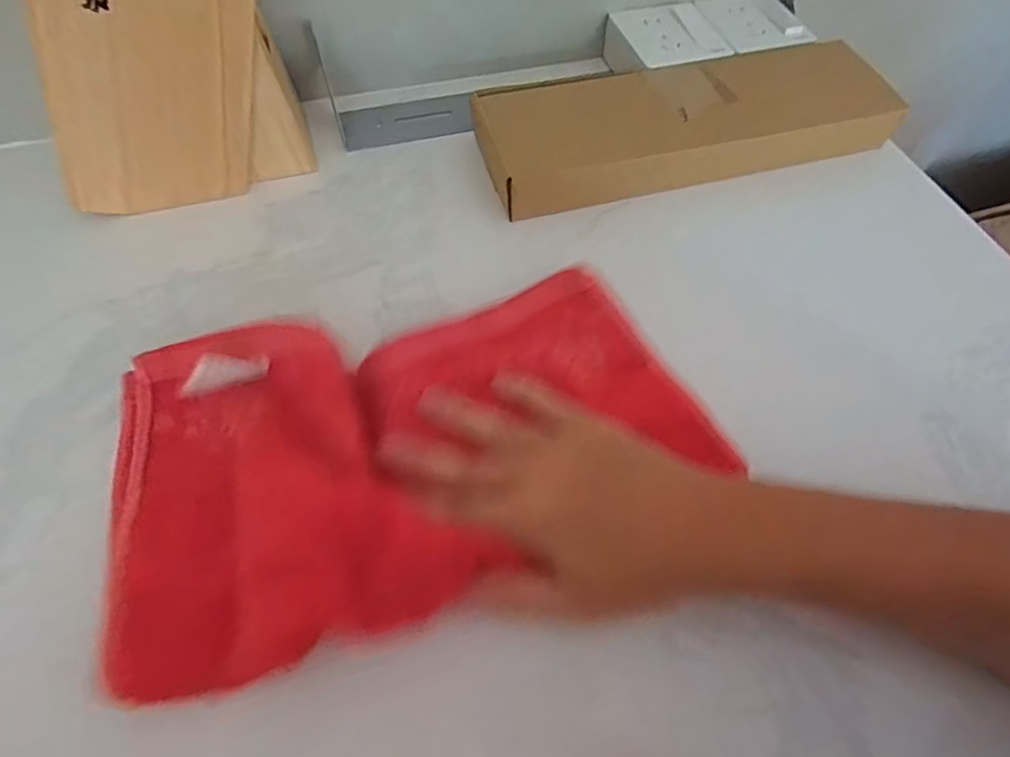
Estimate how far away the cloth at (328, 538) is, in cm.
29.3
